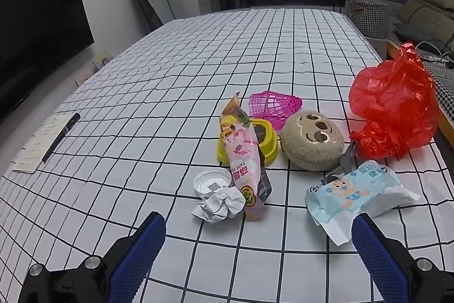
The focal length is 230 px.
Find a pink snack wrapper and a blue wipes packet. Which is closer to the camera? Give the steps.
Pink snack wrapper: pixel (245, 156), depth ≈ 21.5 cm
Blue wipes packet: pixel (371, 190), depth ≈ 17.7 cm
Depths: 17.7 < 21.5
Closer: blue wipes packet
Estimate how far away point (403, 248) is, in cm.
7.4
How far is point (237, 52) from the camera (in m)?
0.515
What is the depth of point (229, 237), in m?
0.198
